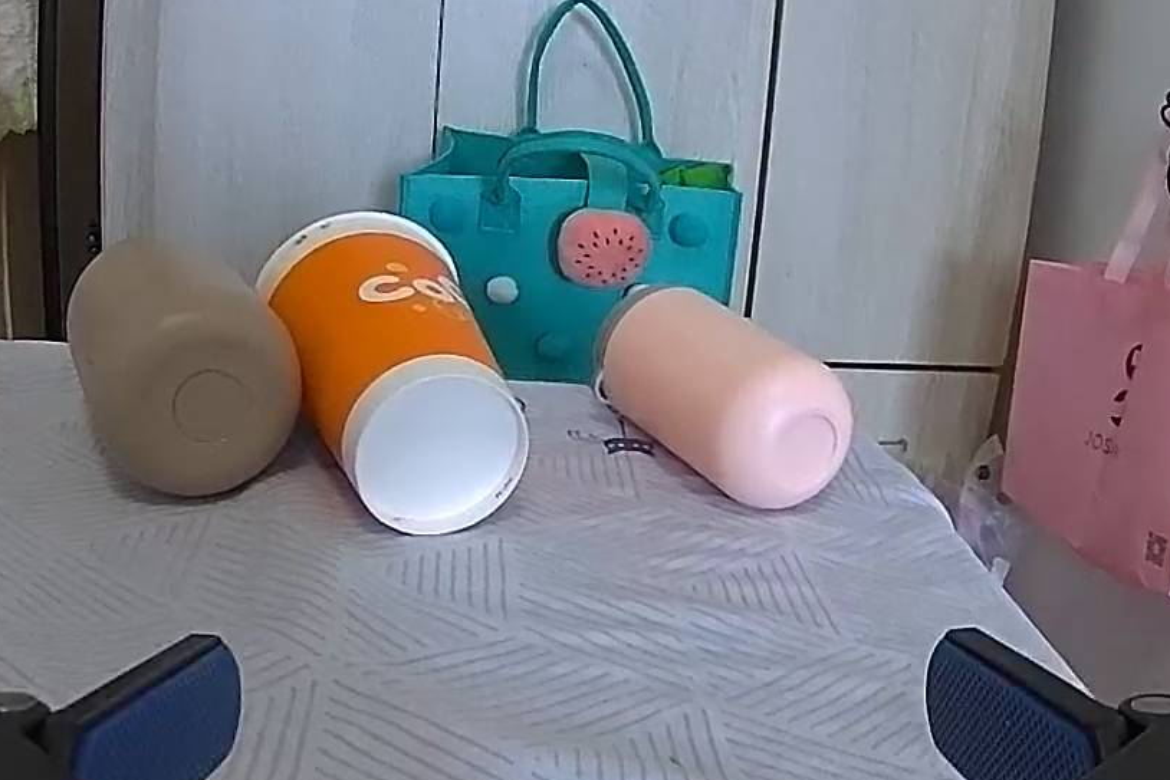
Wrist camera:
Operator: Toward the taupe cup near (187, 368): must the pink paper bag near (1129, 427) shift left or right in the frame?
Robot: Left.
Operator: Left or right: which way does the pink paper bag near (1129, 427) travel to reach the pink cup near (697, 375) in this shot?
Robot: Left.
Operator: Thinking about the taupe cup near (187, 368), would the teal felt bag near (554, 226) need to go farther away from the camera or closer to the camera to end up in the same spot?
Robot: Closer.
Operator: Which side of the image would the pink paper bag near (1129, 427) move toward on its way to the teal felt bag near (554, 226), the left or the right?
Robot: Left.
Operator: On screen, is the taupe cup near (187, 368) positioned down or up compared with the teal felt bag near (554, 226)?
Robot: Down.
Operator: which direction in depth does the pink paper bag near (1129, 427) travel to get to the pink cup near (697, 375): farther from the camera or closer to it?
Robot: Closer.
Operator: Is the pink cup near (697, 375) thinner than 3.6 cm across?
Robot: Nope.
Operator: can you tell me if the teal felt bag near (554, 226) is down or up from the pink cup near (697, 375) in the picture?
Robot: Up.
